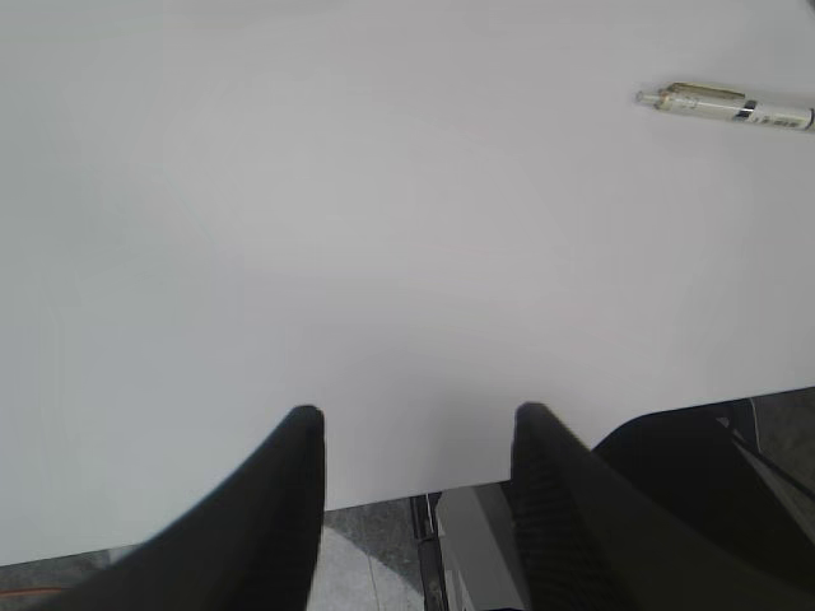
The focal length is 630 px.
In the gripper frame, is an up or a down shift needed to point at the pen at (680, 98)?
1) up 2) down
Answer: 1
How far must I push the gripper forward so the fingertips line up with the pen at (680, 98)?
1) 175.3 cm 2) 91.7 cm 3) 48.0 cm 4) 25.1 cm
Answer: 4
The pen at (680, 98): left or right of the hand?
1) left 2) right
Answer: 2
